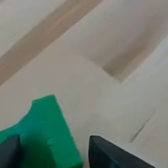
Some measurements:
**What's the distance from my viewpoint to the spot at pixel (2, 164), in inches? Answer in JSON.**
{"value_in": 2.9}

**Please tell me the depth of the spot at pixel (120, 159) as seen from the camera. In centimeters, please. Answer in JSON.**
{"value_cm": 8.4}

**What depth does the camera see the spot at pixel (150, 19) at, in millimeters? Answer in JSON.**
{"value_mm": 151}

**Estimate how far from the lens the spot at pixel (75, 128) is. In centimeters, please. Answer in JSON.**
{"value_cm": 11.5}

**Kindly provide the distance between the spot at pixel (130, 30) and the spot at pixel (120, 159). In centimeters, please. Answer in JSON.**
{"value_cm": 8.3}

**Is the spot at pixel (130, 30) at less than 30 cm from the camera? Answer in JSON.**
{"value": true}

